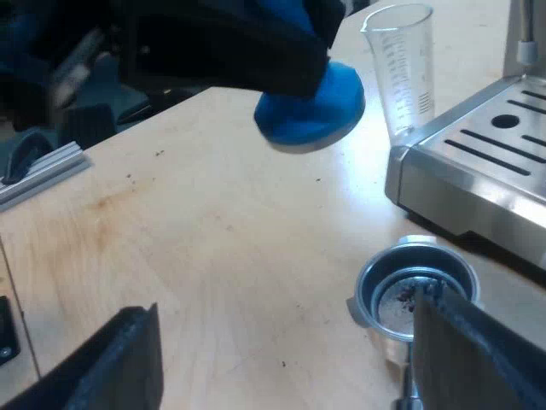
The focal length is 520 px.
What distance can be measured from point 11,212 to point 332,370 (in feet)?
1.382

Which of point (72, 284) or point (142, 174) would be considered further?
point (142, 174)

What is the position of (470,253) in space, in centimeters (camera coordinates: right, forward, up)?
(12.9, 35.6, -2.6)

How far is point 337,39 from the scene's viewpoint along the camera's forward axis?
0.716 meters

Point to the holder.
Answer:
(415, 286)

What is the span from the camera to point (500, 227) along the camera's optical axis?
0.315 meters

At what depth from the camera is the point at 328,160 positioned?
0.490 metres

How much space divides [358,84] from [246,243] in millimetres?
220

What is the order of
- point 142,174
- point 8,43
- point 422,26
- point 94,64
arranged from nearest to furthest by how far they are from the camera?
point 8,43 < point 94,64 < point 422,26 < point 142,174

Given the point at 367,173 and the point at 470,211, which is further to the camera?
the point at 367,173

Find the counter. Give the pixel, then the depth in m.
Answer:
(213, 248), 0.430 m

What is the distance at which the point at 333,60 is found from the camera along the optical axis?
2.186ft

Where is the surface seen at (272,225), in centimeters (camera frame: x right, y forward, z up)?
(-0.7, 43.5, -0.9)

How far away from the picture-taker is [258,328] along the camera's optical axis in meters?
0.352

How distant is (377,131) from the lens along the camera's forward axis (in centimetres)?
50.7

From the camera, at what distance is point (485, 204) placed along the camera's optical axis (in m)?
0.318

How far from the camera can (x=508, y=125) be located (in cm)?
36.5

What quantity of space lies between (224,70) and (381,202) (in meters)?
0.244

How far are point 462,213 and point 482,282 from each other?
4.5 cm
